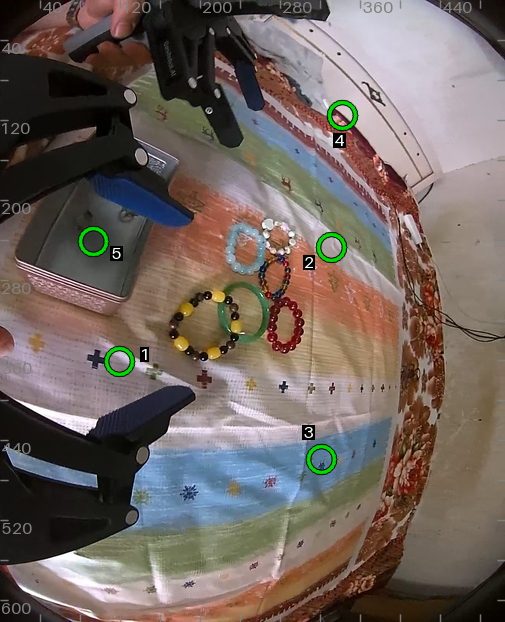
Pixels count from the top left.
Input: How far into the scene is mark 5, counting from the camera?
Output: 5.1 inches
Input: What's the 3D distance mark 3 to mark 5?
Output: 16.7 inches
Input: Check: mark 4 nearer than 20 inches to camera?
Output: no
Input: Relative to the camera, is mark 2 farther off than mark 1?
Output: yes
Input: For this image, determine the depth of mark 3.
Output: 13.1 inches
